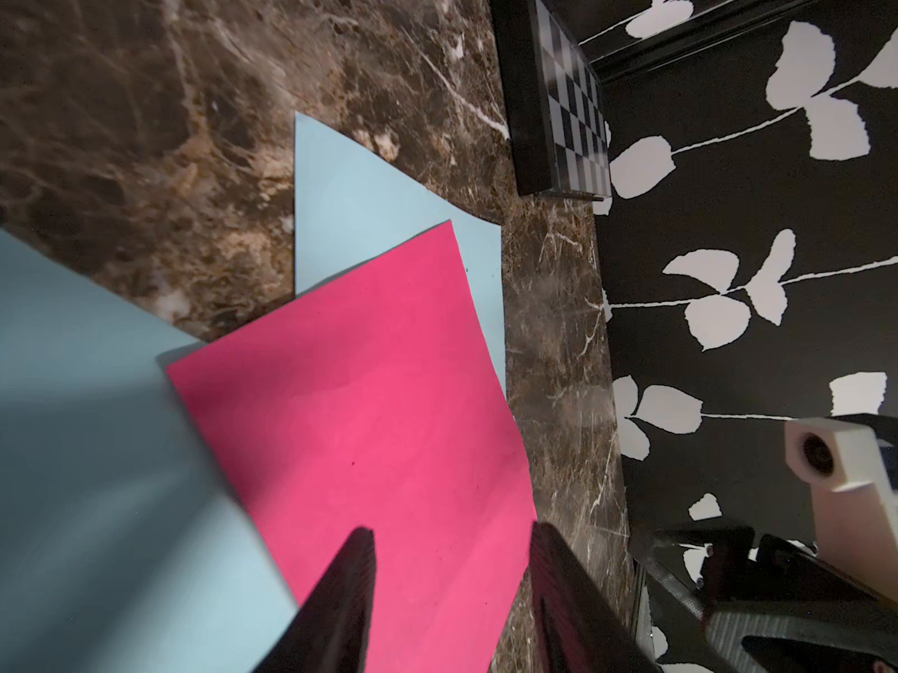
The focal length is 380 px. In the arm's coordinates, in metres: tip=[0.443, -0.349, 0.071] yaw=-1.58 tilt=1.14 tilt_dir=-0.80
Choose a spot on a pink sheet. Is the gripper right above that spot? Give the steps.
Pink sheet: pixel (347, 402)
Spot straight below the gripper: (319, 514)
Offset right in the picture ≈ 0.008 m
Offset up in the picture ≈ 0.034 m
Picture right, in the arm's axes = (cos(yaw), sin(yaw)) = (cos(-1.58), sin(-1.58)) = (-0.009, -1.000)
Picture up, in the arm's axes = (-sin(yaw), cos(yaw)) = (1.000, -0.009)
Move = offset right × picture right + offset up × picture up = 0.008 × (-0.009, -1.000) + 0.034 × (1.000, -0.009) = (0.034, -0.008) m
Target = tip + move = (0.443, -0.349) + (0.034, -0.008) = (0.477, -0.357) m
Distance to move = √(0.034² + (-0.008)²) = 0.035 m
Lined up (within 0.02 m)? 0.035 ≥ 0.02, so no
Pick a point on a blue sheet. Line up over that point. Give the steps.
Blue sheet: pixel (96, 559)
Spot straight below the gripper: (319, 514)
Offset right in the picture ≈ -0.056 m
Offset up in the picture ≈ 0.002 m
Picture right, in the arm's axes = (cos(yaw), sin(yaw)) = (cos(-1.58), sin(-1.58)) = (-0.009, -1.000)
Picture up, in the arm's axes = (-sin(yaw), cos(yaw)) = (1.000, -0.009)
Move = offset right × picture right + offset up × picture up = -0.056 × (-0.009, -1.000) + 0.002 × (1.000, -0.009) = (0.003, 0.056) m
Target = tip + move = (0.443, -0.349) + (0.003, 0.056) = (0.446, -0.293) m
Distance to move = √(0.003² + 0.056²) = 0.056 m
Lined up to begin with (within 0.02 m)? 0.056 ≥ 0.02, so no
